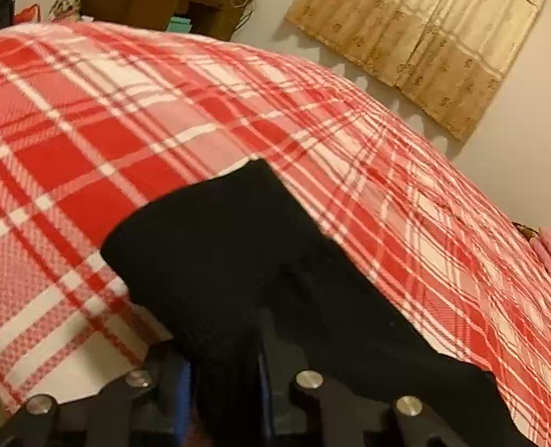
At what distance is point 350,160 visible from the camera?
15.83 inches

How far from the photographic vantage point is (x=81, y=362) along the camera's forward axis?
0.301 feet

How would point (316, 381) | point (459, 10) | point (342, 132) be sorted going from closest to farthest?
point (316, 381), point (342, 132), point (459, 10)

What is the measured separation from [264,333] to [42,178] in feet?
0.385

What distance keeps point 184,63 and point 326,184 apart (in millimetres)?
197

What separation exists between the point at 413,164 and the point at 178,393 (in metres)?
0.698

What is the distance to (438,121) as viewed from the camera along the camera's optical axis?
1956mm

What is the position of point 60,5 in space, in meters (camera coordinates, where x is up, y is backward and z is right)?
(1.216, -1.206, -1.100)

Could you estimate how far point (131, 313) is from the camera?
0.374 feet

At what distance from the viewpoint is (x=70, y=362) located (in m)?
0.089

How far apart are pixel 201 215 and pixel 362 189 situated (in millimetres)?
259

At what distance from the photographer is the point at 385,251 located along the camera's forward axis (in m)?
0.279

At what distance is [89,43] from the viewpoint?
23.1cm

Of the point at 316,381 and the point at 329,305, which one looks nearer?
the point at 316,381

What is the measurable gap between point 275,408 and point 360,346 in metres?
0.092

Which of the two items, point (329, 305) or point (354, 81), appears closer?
point (329, 305)

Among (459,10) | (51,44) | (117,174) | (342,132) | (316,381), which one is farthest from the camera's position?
(459,10)

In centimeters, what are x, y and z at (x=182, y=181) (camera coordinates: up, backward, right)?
(2.3, -17.6, -5.1)

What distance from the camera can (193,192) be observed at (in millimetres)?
128

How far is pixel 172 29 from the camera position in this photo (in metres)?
1.680

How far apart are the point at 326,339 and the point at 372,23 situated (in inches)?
89.64

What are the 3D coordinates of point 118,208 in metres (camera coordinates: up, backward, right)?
(0.007, -0.138, -0.071)

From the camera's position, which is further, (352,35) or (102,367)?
(352,35)
